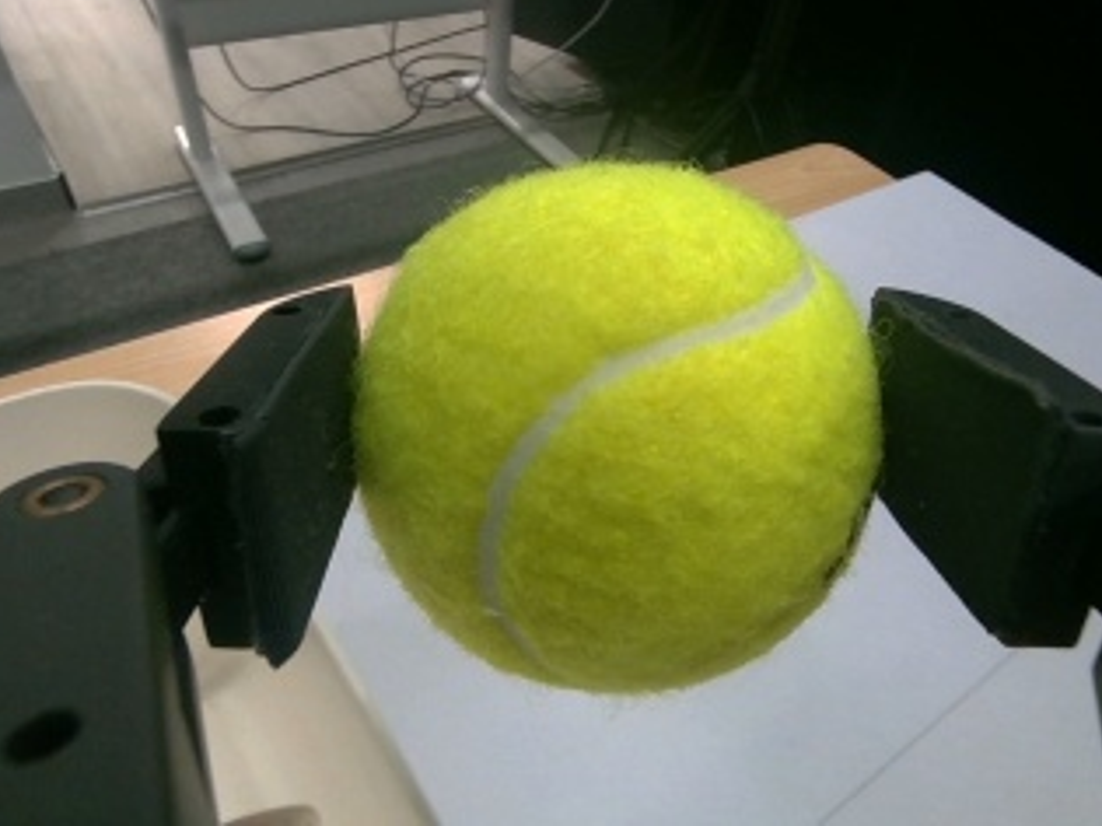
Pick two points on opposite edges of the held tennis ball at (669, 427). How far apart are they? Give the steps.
True size: about 6.6 cm
Endpoints: (358, 427), (879, 427)
Size in the image = 879 - 358 = 521 px
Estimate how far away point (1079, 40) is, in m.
1.12
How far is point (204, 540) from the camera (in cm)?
7.7
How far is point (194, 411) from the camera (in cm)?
7.7
